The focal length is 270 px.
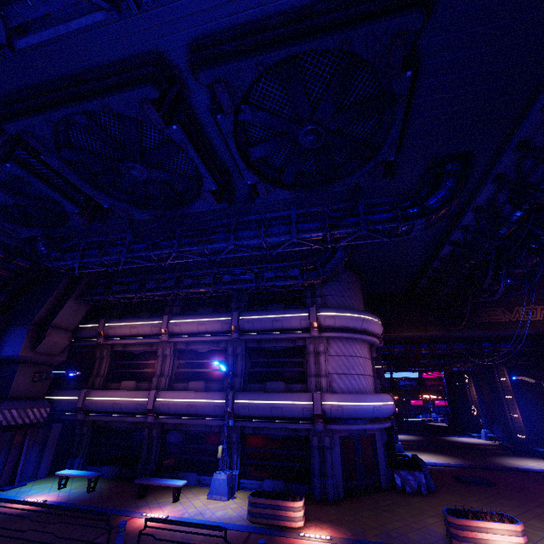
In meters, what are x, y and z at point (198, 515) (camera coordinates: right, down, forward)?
(-3.04, 10.07, 11.25)

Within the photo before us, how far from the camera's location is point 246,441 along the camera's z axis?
1526 cm

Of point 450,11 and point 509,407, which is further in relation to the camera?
point 509,407

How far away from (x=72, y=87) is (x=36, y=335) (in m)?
15.5

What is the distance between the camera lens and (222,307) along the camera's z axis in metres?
19.0

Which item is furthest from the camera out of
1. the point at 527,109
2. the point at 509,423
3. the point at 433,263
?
the point at 509,423

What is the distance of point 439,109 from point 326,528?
15.2 meters

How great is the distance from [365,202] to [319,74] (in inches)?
181

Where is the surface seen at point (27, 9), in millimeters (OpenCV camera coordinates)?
(-3406, -3655, 3791)

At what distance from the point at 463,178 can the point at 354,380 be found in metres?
11.3

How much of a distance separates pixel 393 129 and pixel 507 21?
3.07 m

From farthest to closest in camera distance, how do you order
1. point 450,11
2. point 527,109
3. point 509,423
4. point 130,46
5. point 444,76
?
point 509,423, point 527,109, point 444,76, point 130,46, point 450,11

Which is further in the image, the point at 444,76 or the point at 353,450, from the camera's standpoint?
the point at 353,450

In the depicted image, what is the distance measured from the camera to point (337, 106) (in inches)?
300

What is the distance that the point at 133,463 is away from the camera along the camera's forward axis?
16219 millimetres

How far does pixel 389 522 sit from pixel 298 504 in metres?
3.84

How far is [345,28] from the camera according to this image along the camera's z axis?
18.4ft

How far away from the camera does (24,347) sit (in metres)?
15.9

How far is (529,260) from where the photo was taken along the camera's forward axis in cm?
1288

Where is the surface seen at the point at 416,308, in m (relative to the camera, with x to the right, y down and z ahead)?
(12.30, 3.07, 23.09)

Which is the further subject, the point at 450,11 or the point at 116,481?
the point at 116,481

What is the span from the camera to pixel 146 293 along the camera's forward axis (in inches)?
645

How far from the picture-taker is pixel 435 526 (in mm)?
10570
